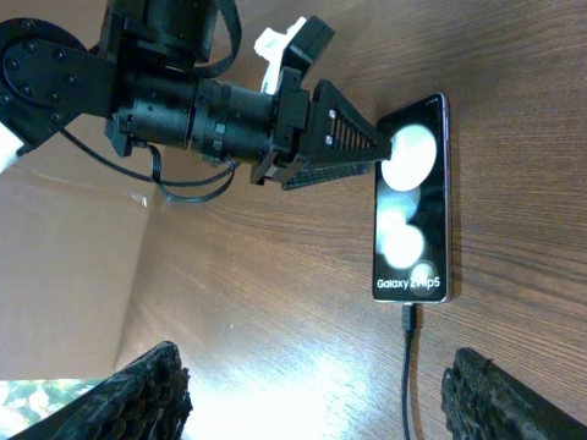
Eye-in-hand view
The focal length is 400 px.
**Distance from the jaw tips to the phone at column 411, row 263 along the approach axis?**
Roughly 195 mm.

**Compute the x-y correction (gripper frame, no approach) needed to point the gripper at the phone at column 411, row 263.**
Right 70 mm and down 88 mm.

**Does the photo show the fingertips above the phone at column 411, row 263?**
No.

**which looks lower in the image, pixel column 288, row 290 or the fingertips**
The fingertips.

